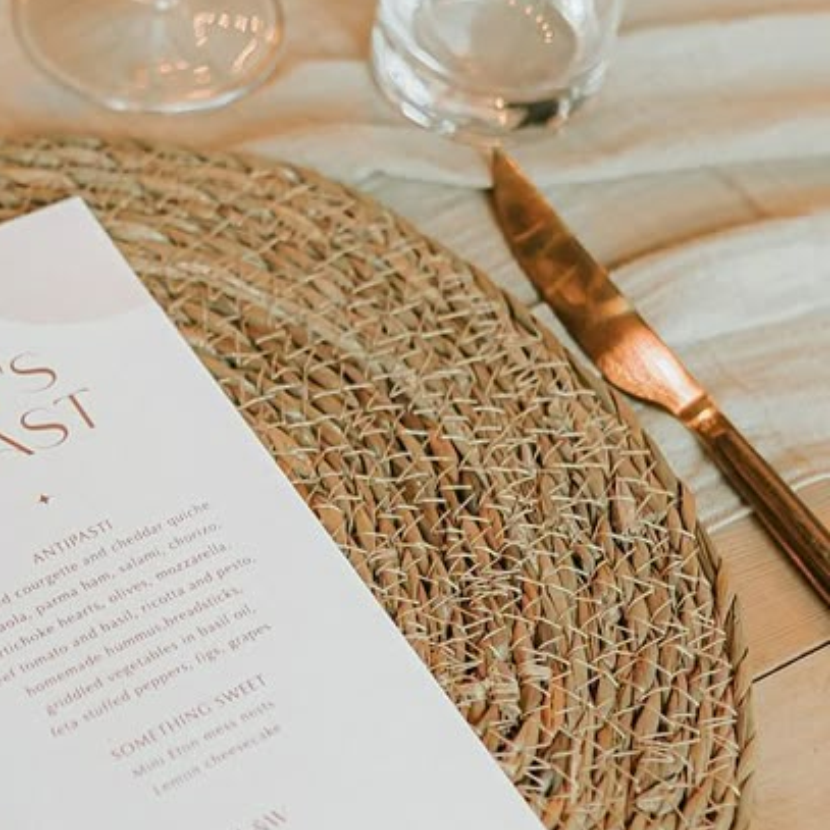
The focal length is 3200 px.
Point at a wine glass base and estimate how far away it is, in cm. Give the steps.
Pixel: (149, 33)
Edge pixels: (15, 13), (282, 43)
Apparent size = sqrt((282 - 15)^2 + (43 - 13)^2) = 269 px
Actual size: about 7.0 cm
Distance from the camera = focal length * actual size / apparent size = 3200 * 7.0 / 269 = 83.3 cm
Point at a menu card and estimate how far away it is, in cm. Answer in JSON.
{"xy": [158, 671], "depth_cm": 69.4}
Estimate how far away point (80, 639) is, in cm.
69.7
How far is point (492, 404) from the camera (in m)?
0.74
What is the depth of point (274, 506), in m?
0.72
